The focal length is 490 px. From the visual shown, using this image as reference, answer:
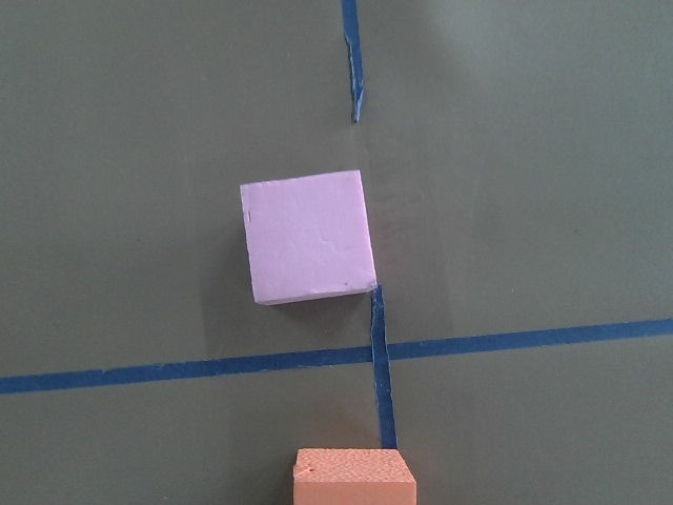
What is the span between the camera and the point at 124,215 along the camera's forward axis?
30.6cm

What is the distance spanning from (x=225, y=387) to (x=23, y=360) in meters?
0.12

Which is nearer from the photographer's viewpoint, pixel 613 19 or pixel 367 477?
pixel 367 477

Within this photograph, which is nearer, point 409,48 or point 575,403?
point 575,403

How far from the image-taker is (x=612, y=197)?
1.047ft

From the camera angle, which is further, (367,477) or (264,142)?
(264,142)

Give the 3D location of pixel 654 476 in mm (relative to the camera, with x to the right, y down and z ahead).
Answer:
(195, 135, 297)

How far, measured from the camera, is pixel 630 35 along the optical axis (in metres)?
0.33

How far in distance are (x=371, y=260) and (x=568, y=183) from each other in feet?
0.52

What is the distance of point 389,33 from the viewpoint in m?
0.33

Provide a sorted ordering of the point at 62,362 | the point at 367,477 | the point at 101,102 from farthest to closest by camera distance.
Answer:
1. the point at 101,102
2. the point at 62,362
3. the point at 367,477

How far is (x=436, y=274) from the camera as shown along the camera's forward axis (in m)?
0.31

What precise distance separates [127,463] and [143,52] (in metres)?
0.26

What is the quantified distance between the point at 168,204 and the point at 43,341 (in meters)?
0.11

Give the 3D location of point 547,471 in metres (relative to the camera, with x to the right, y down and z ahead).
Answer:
(0.127, 0.131, 0.295)

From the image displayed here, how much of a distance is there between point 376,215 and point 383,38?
12.0cm

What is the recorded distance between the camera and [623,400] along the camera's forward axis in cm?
30.2

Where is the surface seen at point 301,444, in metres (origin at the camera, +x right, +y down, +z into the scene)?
(-0.021, 0.113, 0.292)

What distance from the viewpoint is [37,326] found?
11.61 inches

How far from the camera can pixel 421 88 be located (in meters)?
0.32

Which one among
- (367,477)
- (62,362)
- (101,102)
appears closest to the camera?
(367,477)

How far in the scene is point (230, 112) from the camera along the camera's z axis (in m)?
0.32

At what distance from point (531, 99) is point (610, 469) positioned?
0.785 feet
